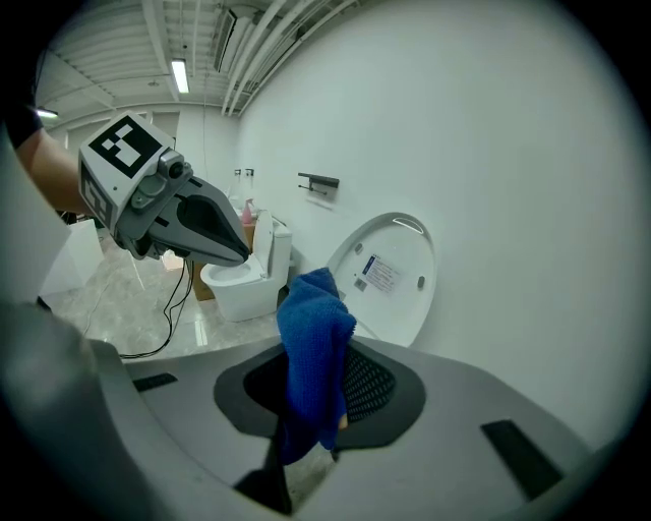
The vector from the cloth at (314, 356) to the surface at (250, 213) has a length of 141 centimeters.
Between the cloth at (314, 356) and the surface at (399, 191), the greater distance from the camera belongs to the surface at (399, 191).
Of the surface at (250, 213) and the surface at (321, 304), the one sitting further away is the surface at (250, 213).
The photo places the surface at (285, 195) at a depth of 130 centimeters.
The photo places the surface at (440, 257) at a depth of 47 centimeters.
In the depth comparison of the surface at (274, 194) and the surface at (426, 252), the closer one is the surface at (426, 252).
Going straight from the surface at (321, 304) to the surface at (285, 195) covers 141 centimeters.
